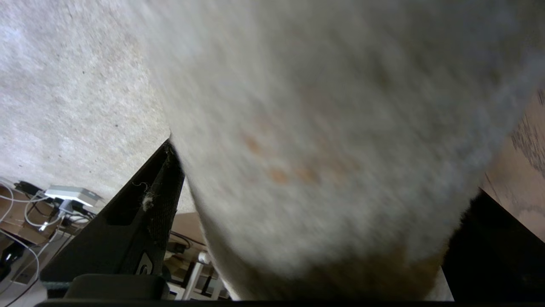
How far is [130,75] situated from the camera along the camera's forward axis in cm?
25.6

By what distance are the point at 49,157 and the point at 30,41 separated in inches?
16.34

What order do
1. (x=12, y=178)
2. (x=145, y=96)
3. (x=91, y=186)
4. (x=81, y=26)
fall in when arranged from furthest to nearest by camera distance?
(x=12, y=178)
(x=91, y=186)
(x=145, y=96)
(x=81, y=26)

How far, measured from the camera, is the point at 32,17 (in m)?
0.226

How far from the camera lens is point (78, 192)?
0.748 meters

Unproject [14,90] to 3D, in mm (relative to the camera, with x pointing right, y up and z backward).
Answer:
(-330, 86, -354)

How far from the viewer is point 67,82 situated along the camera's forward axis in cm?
29.9

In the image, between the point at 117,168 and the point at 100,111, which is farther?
the point at 117,168

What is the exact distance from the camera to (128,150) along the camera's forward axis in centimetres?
42.0

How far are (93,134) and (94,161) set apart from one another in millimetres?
135

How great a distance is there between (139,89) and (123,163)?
25.8cm

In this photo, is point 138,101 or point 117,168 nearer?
point 138,101

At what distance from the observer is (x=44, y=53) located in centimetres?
26.5

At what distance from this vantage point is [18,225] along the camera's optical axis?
112.5cm

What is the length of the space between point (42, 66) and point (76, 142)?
0.203 m

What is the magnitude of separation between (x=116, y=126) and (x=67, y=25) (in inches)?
6.17

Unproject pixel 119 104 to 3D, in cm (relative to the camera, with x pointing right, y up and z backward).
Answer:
(-17.1, 5.9, -31.0)

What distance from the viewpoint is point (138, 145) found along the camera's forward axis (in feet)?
1.282

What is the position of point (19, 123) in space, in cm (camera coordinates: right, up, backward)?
(-41.9, 5.7, -45.7)

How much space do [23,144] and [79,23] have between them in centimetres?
49.1

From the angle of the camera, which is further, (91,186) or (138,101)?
(91,186)

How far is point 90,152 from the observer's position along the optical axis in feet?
1.569

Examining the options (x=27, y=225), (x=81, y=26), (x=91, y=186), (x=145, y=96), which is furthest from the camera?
(x=27, y=225)
